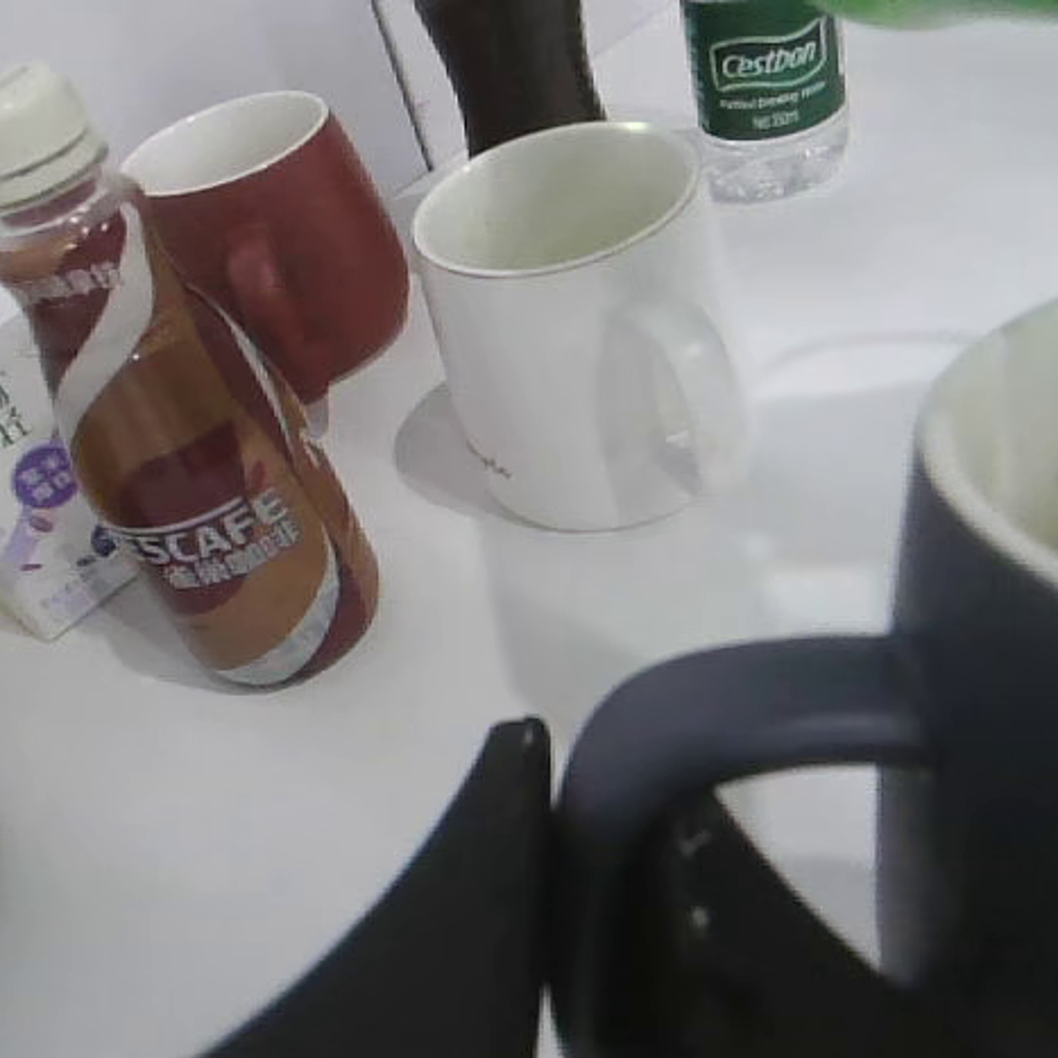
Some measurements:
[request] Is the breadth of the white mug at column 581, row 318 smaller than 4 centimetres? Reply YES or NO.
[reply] NO.
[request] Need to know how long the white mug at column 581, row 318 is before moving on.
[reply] 11.8 centimetres.
